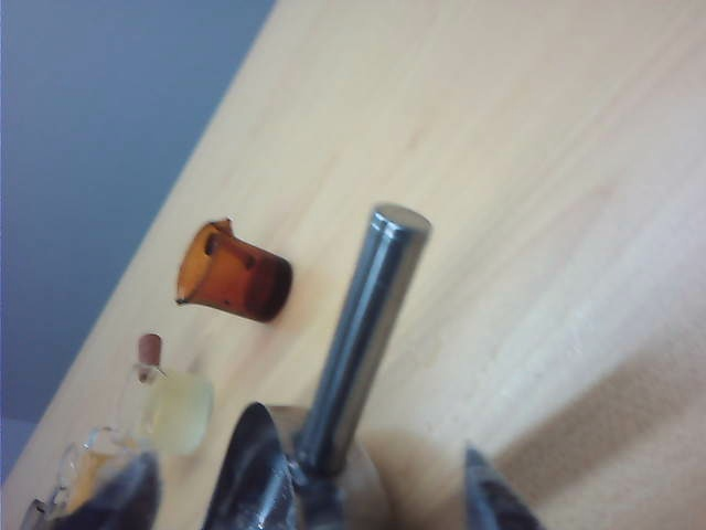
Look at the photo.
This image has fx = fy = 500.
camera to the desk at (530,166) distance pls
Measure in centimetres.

22.0 centimetres

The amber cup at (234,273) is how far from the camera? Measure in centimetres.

32.9 centimetres

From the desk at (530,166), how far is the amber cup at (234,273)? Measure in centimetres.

19.7 centimetres

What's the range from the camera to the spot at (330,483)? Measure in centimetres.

18.2 centimetres

